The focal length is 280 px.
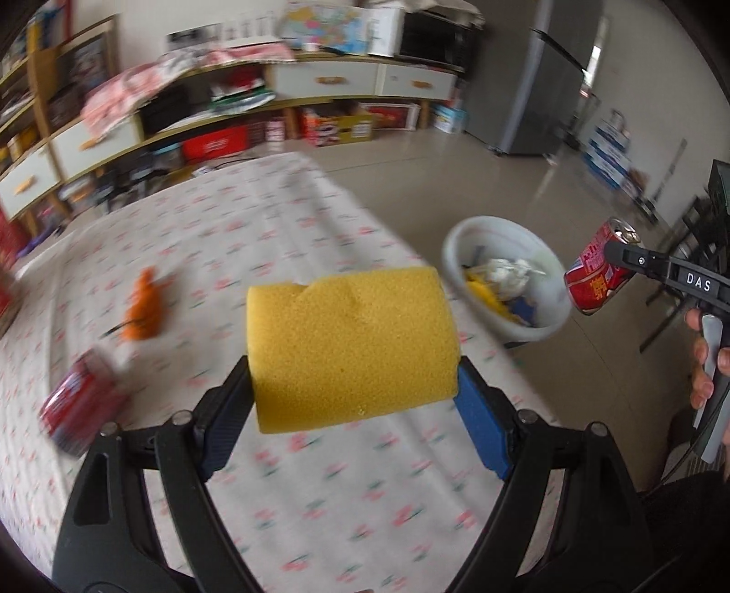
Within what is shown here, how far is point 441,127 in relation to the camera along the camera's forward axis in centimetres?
140.6

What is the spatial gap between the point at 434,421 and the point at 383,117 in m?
1.399

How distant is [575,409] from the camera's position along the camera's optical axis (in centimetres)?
48.3

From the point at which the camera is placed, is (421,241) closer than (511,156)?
Yes

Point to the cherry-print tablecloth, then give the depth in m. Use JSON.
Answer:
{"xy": [274, 228], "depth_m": 0.278}

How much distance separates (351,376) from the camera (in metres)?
0.098

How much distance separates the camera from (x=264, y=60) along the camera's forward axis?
0.724 meters

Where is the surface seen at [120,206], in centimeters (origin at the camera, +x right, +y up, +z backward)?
(-87.9, 30.3, -75.3)

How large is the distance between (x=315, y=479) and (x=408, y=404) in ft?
0.334

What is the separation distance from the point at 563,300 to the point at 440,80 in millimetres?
1349

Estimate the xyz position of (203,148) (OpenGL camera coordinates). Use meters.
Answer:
(-0.606, 0.560, -0.920)

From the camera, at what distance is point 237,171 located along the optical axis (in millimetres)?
341

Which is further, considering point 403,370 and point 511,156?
point 511,156

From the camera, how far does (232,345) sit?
7.84 inches

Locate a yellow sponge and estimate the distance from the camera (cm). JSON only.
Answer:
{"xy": [351, 347], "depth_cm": 10.2}

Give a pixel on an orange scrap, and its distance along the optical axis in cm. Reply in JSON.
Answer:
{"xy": [144, 310], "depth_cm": 18.8}

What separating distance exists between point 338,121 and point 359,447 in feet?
3.833

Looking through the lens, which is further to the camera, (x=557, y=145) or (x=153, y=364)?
(x=557, y=145)

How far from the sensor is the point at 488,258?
404 millimetres

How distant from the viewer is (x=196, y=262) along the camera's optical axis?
0.798 ft
